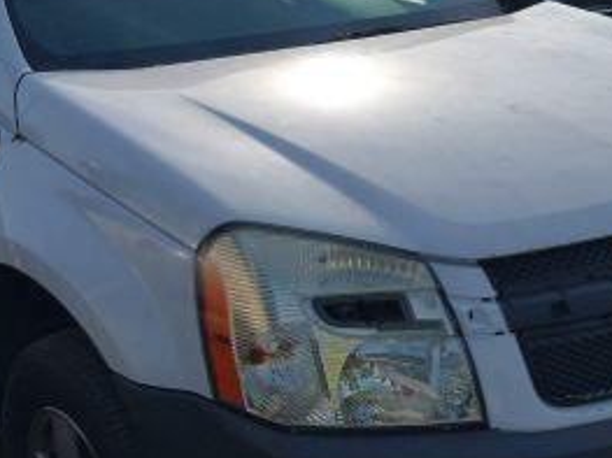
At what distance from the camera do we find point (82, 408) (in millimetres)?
2483

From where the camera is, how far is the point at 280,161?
2365 mm

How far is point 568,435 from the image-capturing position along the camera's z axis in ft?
7.02

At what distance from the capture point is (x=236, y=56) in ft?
9.93

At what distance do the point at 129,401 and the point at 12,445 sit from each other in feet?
2.25

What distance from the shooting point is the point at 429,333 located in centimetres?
214

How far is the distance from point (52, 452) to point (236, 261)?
0.91 meters

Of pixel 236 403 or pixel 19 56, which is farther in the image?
pixel 19 56

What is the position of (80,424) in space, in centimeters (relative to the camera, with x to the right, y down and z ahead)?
(-46, 40, 252)

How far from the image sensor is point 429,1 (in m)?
3.55

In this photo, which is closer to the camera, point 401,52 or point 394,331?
point 394,331

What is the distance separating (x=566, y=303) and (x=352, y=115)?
0.66 meters

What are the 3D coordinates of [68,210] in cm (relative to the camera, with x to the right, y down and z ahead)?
(-49, -4, 255)

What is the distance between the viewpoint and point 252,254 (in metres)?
2.18

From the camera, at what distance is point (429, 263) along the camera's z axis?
2.15 metres

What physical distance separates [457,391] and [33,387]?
39.7 inches

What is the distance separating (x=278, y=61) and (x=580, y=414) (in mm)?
1236

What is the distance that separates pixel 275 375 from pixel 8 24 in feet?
4.26

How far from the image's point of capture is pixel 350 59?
302 centimetres

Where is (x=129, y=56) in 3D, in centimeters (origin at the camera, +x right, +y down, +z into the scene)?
(-43, -42, 297)
